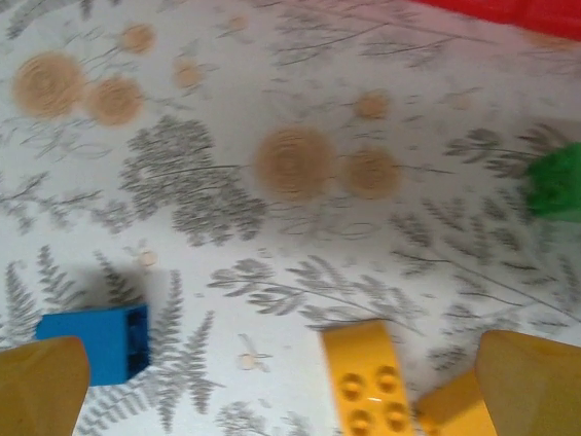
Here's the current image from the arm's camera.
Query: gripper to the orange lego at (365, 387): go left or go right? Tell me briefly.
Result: Right.
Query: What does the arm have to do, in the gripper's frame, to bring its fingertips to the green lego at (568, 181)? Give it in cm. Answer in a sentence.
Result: 13.4 cm right, 0.3 cm up and 9.9 cm forward to get there.
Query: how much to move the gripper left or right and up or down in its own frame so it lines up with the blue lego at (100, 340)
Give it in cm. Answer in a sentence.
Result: The sideways and vertical offset from the gripper's axis to the blue lego at (100, 340) is 7.8 cm left and 5.7 cm down.
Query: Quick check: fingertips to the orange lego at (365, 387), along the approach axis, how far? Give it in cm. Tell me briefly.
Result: 5.8 cm from the fingertips.
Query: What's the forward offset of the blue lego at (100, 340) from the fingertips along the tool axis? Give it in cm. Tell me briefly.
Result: Estimated 6.3 cm.
